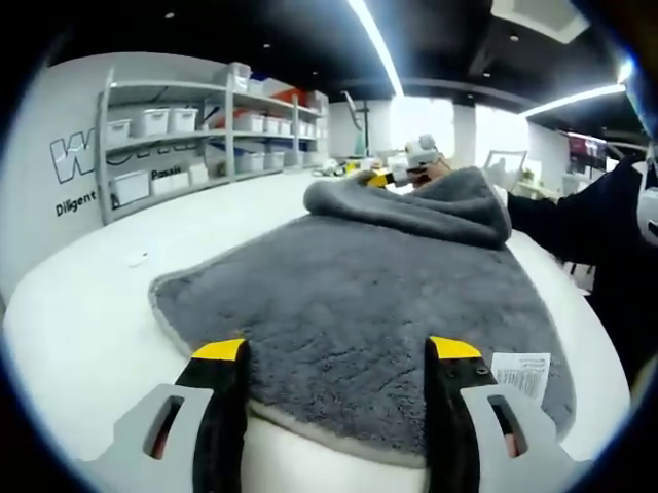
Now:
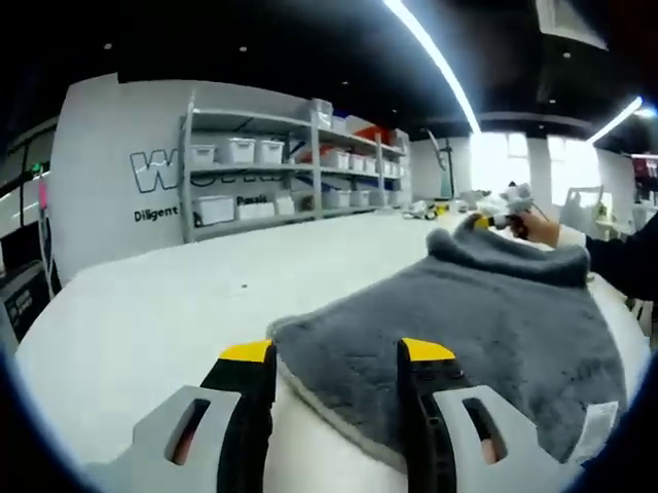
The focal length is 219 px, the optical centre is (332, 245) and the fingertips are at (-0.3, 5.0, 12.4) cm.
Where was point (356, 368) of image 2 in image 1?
[230, 316]
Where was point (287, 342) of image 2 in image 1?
[169, 297]
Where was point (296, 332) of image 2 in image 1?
[178, 287]
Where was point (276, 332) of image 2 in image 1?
[157, 287]
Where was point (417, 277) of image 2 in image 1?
[295, 232]
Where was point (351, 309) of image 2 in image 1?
[229, 263]
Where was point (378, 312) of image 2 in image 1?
[256, 265]
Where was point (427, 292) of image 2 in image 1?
[305, 244]
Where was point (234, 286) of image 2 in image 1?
[137, 256]
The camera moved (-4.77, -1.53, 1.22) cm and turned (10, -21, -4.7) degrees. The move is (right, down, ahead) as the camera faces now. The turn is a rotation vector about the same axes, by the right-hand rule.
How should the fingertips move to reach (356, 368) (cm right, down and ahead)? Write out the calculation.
Same point in image 1: (230, 316)
Lens distortion: too large to triangulate
Depth ≈ 14.2 cm
Right of the camera ≈ 1.7 cm
Down from the camera ≈ 9.0 cm
From the fingertips = (right, down, depth) − fingertips = (1.7, 9.0, 14.2) − (-0.3, 5.0, 12.4) = (2.0, 4.0, 1.8) cm
Between the fingers? no
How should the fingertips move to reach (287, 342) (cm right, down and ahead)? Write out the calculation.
Same point in image 1: (169, 297)
Lens distortion: too large to triangulate
Depth ≈ 17.4 cm
Right of the camera ≈ -4.0 cm
Down from the camera ≈ 8.5 cm
From the fingertips = (right, down, depth) − fingertips = (-4.0, 8.5, 17.4) − (-0.3, 5.0, 12.4) = (-3.7, 3.5, 5.0) cm
Between the fingers? no
